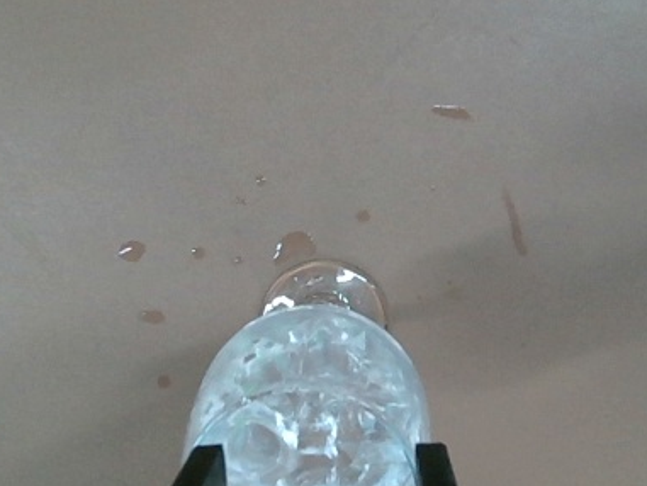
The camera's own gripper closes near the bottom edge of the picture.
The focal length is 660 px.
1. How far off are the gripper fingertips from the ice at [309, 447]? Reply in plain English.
Measured at the fingertips, my distance to the ice at [309, 447] is 9 mm.
